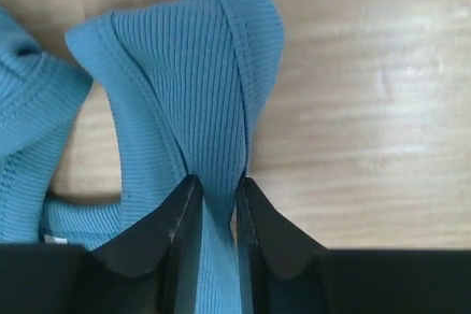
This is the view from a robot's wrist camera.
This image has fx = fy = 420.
lens-to-shoulder strap at pixel x=202, y=93 distance: 13.3 cm
the shoulder strap at pixel x=202, y=93 horizontal offset from tool tip: left by 0.4 cm
